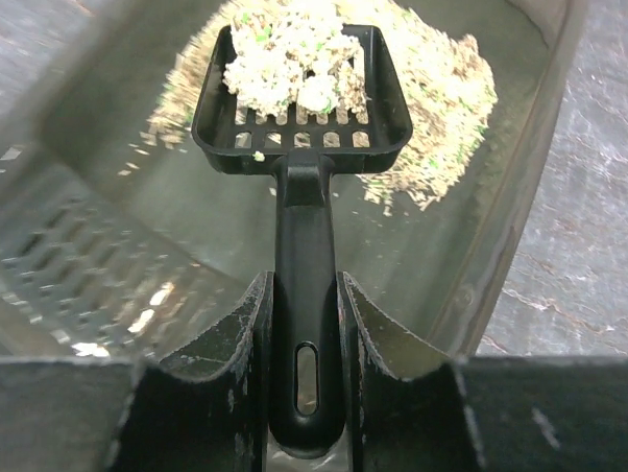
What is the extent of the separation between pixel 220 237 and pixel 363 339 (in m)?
0.189

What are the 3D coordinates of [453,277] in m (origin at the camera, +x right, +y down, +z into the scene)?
(0.095, 0.028, 0.278)

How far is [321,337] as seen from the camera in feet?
0.405

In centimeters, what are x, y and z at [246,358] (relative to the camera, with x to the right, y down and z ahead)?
(-1.3, 2.4, 7.9)

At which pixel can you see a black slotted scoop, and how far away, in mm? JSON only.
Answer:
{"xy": [306, 223], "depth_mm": 150}

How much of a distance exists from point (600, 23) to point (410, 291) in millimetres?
348

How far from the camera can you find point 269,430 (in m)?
0.112

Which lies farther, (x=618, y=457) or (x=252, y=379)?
(x=252, y=379)

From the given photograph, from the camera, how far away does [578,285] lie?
295mm

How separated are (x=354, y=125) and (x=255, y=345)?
156 mm

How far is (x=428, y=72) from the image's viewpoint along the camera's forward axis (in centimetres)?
32.6

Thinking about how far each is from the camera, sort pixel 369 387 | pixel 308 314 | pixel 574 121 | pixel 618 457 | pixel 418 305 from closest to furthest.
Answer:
pixel 618 457 < pixel 369 387 < pixel 308 314 < pixel 418 305 < pixel 574 121

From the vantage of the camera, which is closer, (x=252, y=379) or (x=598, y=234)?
(x=252, y=379)

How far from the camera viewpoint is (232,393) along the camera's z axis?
0.062 m

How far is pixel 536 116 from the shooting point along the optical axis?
8.41 inches

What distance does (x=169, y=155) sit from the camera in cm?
27.7

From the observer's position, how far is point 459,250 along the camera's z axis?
28.6 centimetres

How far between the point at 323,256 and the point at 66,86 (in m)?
0.174
